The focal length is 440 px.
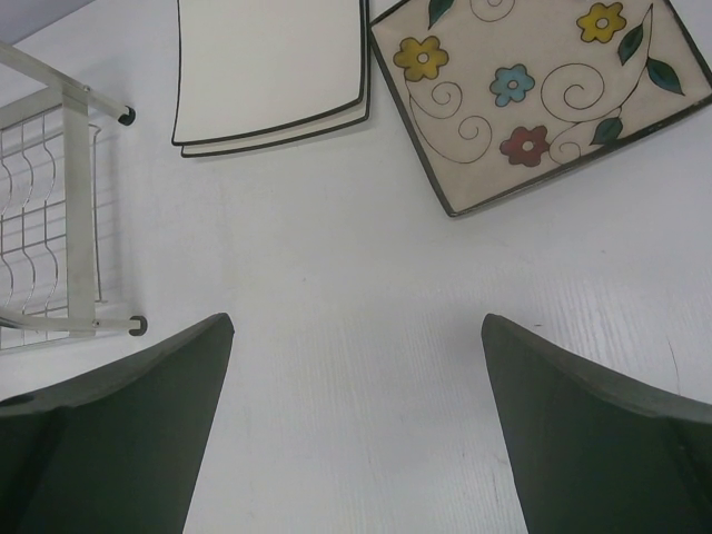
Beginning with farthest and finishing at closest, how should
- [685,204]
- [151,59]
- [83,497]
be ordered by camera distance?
1. [151,59]
2. [685,204]
3. [83,497]

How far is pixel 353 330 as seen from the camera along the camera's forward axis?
15.69 inches

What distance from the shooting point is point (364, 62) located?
0.40 meters

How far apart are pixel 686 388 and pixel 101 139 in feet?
2.16

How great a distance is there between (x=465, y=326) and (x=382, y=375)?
85 millimetres

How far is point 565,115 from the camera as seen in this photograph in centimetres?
34.6

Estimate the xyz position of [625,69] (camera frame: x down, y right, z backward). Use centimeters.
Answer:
(-15.8, 20.8, -33.3)

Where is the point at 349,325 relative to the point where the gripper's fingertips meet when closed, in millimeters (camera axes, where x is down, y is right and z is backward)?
(31, -5, -251)

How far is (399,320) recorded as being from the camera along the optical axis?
0.38m

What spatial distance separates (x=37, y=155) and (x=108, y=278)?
0.22 meters

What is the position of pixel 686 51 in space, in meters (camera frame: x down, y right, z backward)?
(-0.163, 0.242, -0.316)

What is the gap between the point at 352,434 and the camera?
38.7 centimetres

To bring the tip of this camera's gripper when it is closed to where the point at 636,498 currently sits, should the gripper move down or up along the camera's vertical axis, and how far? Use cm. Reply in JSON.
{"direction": "down", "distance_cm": 1.8}

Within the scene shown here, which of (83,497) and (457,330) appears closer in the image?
(83,497)

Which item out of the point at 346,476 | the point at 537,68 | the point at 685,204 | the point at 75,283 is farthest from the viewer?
the point at 75,283

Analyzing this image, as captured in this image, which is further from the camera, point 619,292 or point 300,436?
point 300,436

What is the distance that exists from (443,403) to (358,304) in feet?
0.37

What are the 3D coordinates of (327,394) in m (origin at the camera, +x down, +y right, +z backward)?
(0.112, -0.027, -0.400)

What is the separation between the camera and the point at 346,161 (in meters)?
0.42

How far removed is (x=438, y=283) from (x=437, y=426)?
12.1 cm

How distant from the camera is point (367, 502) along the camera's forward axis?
376 millimetres

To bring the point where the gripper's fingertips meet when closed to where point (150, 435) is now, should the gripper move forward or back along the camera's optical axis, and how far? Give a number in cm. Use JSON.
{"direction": "back", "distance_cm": 5.5}

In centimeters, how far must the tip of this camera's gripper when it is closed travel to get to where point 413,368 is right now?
24.0

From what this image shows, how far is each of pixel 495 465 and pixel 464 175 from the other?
23.9 centimetres

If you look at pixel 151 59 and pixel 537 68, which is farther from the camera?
pixel 151 59

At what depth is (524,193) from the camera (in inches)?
14.16

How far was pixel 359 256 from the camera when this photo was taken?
0.40 meters
